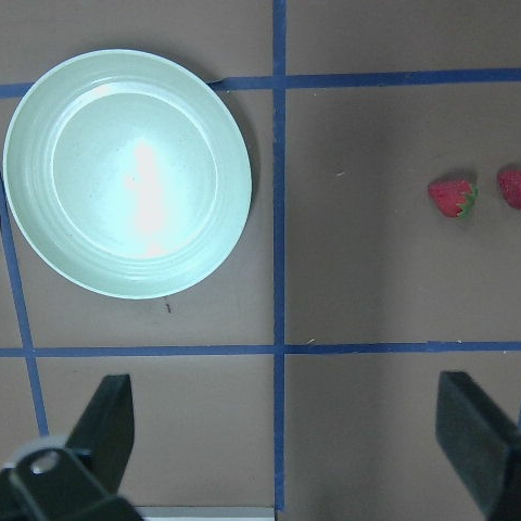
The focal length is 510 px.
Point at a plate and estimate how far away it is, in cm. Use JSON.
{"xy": [126, 170], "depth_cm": 41.7}
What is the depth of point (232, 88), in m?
0.40
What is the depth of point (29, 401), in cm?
50.3
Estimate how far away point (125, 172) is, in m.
0.42
